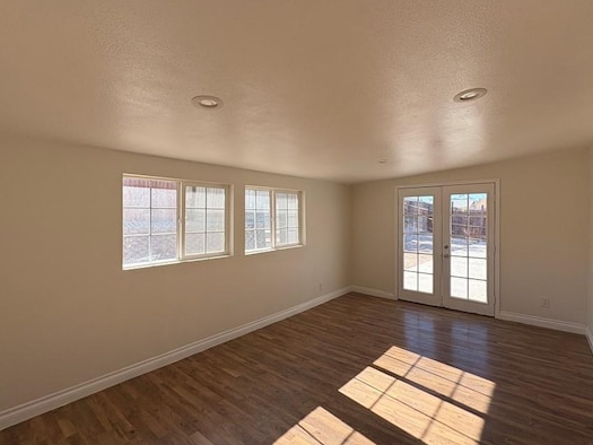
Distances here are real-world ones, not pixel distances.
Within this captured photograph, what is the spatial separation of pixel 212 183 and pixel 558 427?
380 cm

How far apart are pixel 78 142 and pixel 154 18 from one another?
6.59ft

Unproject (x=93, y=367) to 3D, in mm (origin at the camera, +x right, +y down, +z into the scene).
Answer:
(-1747, 1251, 2787)

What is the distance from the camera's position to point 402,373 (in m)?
2.92

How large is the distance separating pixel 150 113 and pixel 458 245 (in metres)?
4.44

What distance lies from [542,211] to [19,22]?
5.09 metres

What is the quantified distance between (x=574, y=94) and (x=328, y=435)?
2805 mm

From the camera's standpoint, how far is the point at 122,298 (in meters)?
2.96

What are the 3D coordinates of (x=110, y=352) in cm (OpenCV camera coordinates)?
(-166, 117, 289)

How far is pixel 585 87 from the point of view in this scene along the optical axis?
69.4 inches

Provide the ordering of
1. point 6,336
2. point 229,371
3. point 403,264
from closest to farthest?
point 6,336 < point 229,371 < point 403,264

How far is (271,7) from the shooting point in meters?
1.03

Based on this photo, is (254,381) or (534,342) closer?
(254,381)

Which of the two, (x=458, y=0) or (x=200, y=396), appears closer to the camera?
(x=458, y=0)

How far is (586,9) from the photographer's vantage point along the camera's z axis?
1037 millimetres

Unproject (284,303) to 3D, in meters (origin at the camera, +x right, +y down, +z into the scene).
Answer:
(-0.16, 1.19, 4.57)

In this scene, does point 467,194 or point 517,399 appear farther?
point 467,194

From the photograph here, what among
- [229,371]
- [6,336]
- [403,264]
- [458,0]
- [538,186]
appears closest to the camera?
[458,0]

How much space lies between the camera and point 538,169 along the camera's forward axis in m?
3.88

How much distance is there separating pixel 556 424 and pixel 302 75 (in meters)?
2.92

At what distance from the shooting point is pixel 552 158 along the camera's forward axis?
3776mm

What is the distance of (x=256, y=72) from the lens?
1.48m

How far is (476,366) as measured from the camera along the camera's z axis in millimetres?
2985
